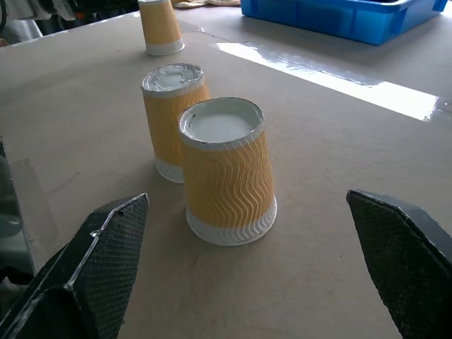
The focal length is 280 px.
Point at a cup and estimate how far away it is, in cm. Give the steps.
Pixel: (231, 201)
Edges: (221, 97), (234, 245)
Size in the image = √((234 − 221)² + (245 − 97)²) = 149 px
True size ≈ 10.5 cm
Depth = focal length × true size / size in the image = 280 × 10.5 / 149 = 19.7 cm
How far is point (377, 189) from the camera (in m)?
0.227
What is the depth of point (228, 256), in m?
0.197
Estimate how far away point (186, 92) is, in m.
0.219
